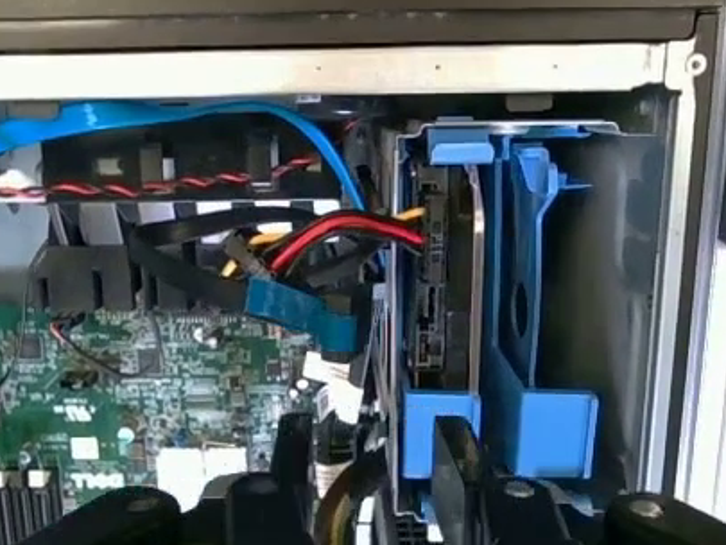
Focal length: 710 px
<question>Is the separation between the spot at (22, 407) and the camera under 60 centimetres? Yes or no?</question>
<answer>Yes</answer>
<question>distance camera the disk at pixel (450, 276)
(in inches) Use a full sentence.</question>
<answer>The depth of the disk at pixel (450, 276) is 7.8 inches.</answer>
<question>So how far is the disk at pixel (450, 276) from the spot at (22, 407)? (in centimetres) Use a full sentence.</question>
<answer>Measured point to point, the disk at pixel (450, 276) and the spot at (22, 407) are 25.3 centimetres apart.</answer>
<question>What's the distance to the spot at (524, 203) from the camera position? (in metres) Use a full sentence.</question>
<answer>In camera coordinates, the spot at (524, 203) has a depth of 0.225 metres.</answer>
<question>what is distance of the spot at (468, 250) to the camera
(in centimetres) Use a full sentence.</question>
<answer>The spot at (468, 250) appears at a camera distance of 19.7 centimetres.</answer>
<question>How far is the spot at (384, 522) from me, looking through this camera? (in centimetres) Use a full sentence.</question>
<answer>The spot at (384, 522) appears at a camera distance of 30.8 centimetres.</answer>
